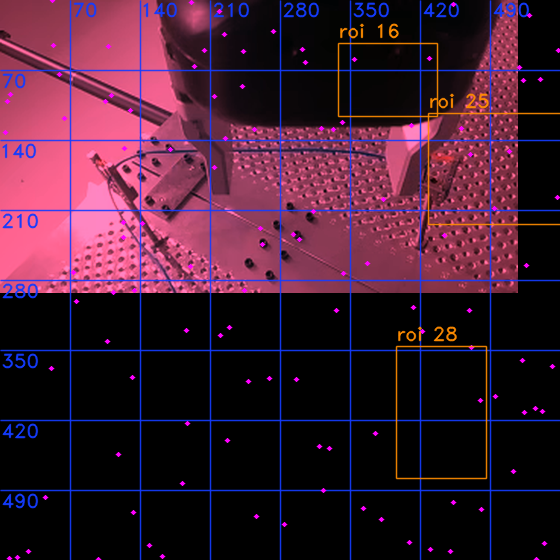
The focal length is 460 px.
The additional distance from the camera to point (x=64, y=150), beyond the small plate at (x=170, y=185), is 1071 millimetres.
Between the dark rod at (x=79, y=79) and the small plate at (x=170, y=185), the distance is 355 millimetres.
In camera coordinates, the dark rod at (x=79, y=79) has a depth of 864 millimetres.
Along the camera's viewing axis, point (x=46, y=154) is 1713 millimetres out.
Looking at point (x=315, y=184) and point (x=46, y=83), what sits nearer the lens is point (x=315, y=184).
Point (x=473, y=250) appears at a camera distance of 516 millimetres.
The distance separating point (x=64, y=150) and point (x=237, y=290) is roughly 1368 millimetres.
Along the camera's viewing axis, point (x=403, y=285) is 503 millimetres out.
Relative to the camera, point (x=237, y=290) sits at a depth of 529 millimetres.
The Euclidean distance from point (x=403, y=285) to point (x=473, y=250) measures 92 millimetres.
